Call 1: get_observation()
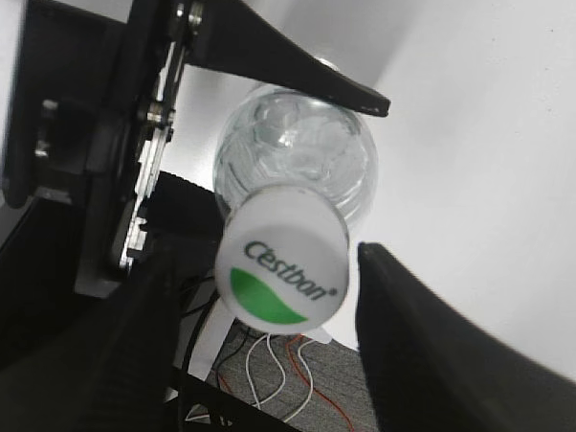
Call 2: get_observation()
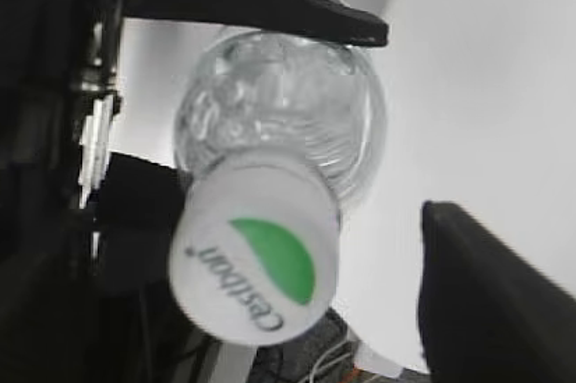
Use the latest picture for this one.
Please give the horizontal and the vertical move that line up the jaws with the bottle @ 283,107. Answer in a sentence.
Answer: Aligning the claw with the bottle @ 283,107 in the end effector's frame takes 0.008 meters right and 0.001 meters up.
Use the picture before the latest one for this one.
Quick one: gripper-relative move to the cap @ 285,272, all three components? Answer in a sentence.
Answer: Your fingertips get to the cap @ 285,272 if you move the hand 0.003 meters right, 0.014 meters up and 0.015 meters back.
